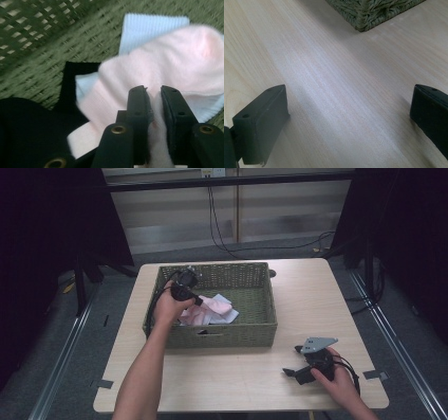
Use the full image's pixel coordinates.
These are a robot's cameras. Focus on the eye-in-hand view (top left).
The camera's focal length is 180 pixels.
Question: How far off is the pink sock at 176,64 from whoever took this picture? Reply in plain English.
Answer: In camera coordinates, the pink sock at 176,64 has a depth of 15.0 centimetres.

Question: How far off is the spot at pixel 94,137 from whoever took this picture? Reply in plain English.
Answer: In camera coordinates, the spot at pixel 94,137 has a depth of 15.7 centimetres.

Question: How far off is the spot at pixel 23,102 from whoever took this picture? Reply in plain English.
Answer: In camera coordinates, the spot at pixel 23,102 has a depth of 17.0 centimetres.

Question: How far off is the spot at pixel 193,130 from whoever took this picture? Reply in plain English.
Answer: In camera coordinates, the spot at pixel 193,130 has a depth of 6.7 centimetres.

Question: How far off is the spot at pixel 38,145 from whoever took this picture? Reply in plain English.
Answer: In camera coordinates, the spot at pixel 38,145 has a depth of 17.1 centimetres.

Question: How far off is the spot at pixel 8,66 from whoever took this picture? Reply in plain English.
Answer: In camera coordinates, the spot at pixel 8,66 has a depth of 20.4 centimetres.

